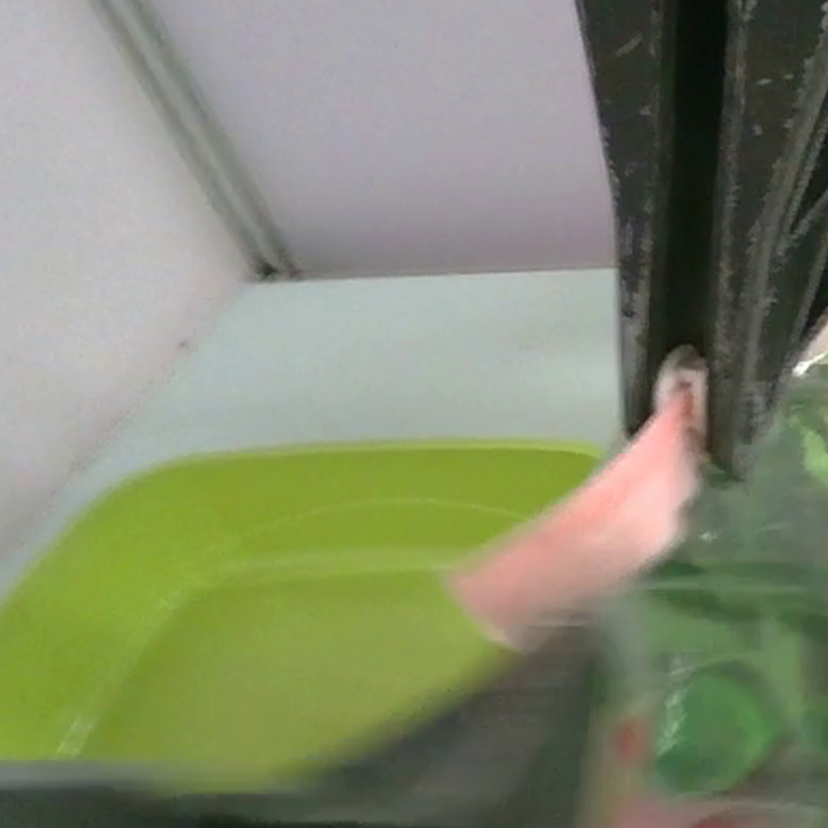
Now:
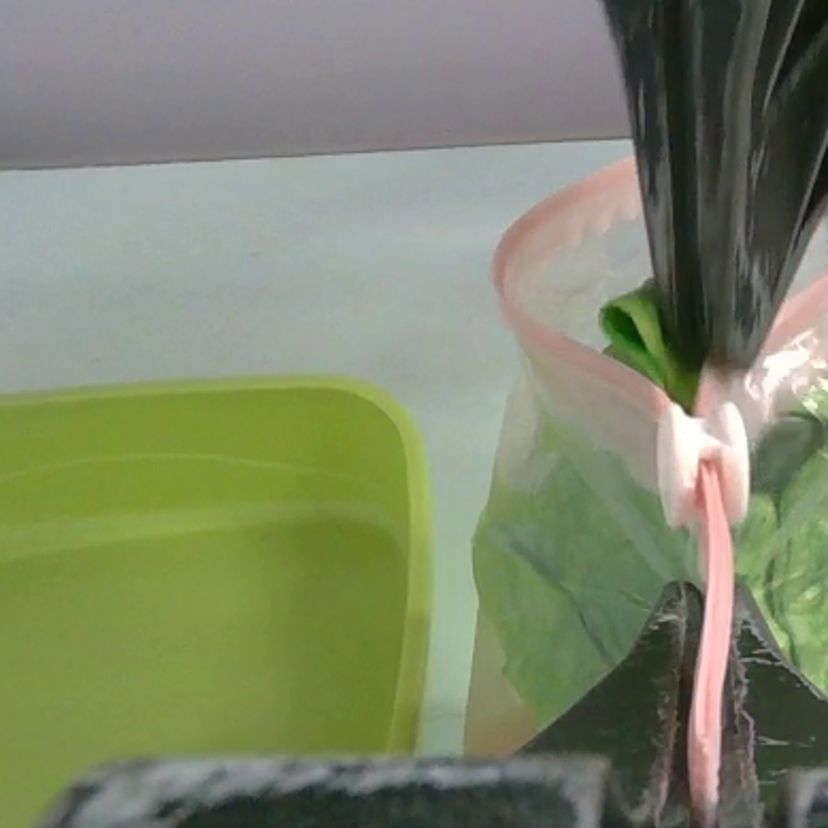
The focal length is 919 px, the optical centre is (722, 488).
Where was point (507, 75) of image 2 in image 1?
hidden
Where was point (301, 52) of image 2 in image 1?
[583, 185]
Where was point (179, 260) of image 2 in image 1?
[468, 349]
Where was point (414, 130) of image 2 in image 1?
hidden
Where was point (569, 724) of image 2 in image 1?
on the gripper
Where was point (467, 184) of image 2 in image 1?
hidden
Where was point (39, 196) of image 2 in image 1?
[372, 297]
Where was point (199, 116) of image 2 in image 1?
[497, 236]
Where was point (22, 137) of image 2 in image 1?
[366, 253]
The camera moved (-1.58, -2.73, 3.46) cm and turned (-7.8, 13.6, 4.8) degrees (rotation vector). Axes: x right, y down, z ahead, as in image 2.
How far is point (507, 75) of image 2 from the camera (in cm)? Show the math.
In image 1: hidden, so can't triangulate
Estimated depth ≈ 69.5 cm
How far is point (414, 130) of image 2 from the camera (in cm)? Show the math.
In image 1: hidden, so can't triangulate
Estimated depth ≈ 72.5 cm
